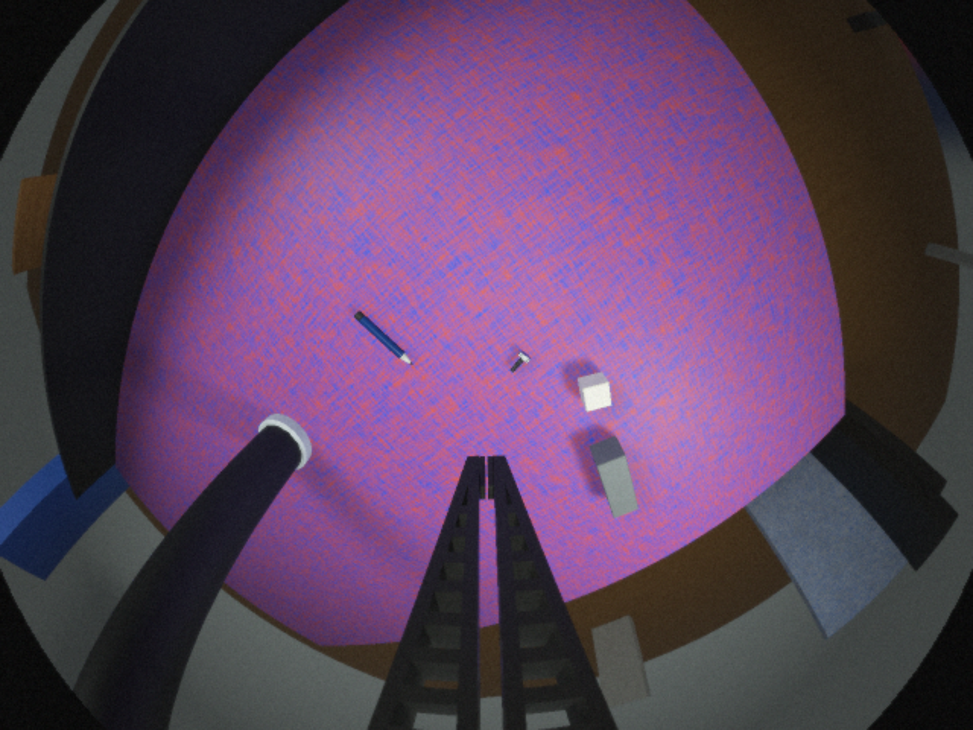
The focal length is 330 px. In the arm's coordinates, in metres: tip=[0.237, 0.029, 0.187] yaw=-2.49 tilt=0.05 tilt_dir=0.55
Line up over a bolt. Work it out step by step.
Bolt: pixel (520, 361)
Going straight down, the gripper lands at: (495, 311)
Offset right in the image ≈ 0.027 m
Offset up in the image ≈ -0.052 m
Image right, in the arm's axes = (cos(yaw), sin(yaw)) = (cos(-2.49), sin(-2.49)) = (-0.795, -0.606)
Image up, in the arm's axes = (-sin(yaw), cos(yaw)) = (0.606, -0.795)
Move = offset right × image right + offset up × image up = 0.027 × (-0.795, -0.606) + (-0.052) × (0.606, -0.795) = (-0.053, 0.025) m
Target = tip + move = (0.237, 0.029) + (-0.053, 0.025) = (0.184, 0.054) m
Distance to move = √((-0.053)² + 0.025²) = 0.059 m
Lined up already (within 0.02 m)? 0.059 ≥ 0.02, so no
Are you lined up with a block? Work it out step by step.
Block: pixel (614, 476)
Going straight down, the gripper lands at: (495, 311)
Offset right in the image ≈ 0.149 m
Offset up in the image ≈ -0.193 m
Image right, in the arm's axes = (cos(yaw), sin(yaw)) = (cos(-2.49), sin(-2.49)) = (-0.795, -0.606)
Image up, in the arm's axes = (-sin(yaw), cos(yaw)) = (0.606, -0.795)
Move = offset right × image right + offset up × image up = 0.149 × (-0.795, -0.606) + (-0.193) × (0.606, -0.795) = (-0.235, 0.063) m
Target = tip + move = (0.237, 0.029) + (-0.235, 0.063) = (0.002, 0.092) m
Distance to move = √((-0.235)² + 0.063²) = 0.243 m
Lined up (within 0.02 m)? 0.243 ≥ 0.02, so no
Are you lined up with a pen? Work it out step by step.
Pen: pixel (382, 336)
Going straight down, the gripper lands at: (495, 311)
Offset right in the image ≈ -0.124 m
Offset up in the image ≈ -0.022 m
Image right, in the arm's axes = (cos(yaw), sin(yaw)) = (cos(-2.49), sin(-2.49)) = (-0.795, -0.606)
Image up, in the arm's axes = (-sin(yaw), cos(yaw)) = (0.606, -0.795)
Move = offset right × image right + offset up × image up = -0.124 × (-0.795, -0.606) + (-0.022) × (0.606, -0.795) = (0.085, 0.093) m
Target = tip + move = (0.237, 0.029) + (0.085, 0.093) = (0.322, 0.122) m
Distance to move = √(0.085² + 0.093²) = 0.126 m
Lined up (within 0.02 m)? 0.126 ≥ 0.02, so no
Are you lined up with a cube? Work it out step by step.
Cube: pixel (595, 391)
Going straight down, the gripper lands at: (495, 311)
Offset right in the image ≈ 0.109 m
Offset up in the image ≈ -0.079 m
Image right, in the arm's axes = (cos(yaw), sin(yaw)) = (cos(-2.49), sin(-2.49)) = (-0.795, -0.606)
Image up, in the arm's axes = (-sin(yaw), cos(yaw)) = (0.606, -0.795)
Move = offset right × image right + offset up × image up = 0.109 × (-0.795, -0.606) + (-0.079) × (0.606, -0.795) = (-0.135, -0.003) m
Target = tip + move = (0.237, 0.029) + (-0.135, -0.003) = (0.102, 0.026) m
Distance to move = √((-0.135)² + (-0.003)²) = 0.135 m
Lined up (within 0.02 m)? 0.135 ≥ 0.02, so no
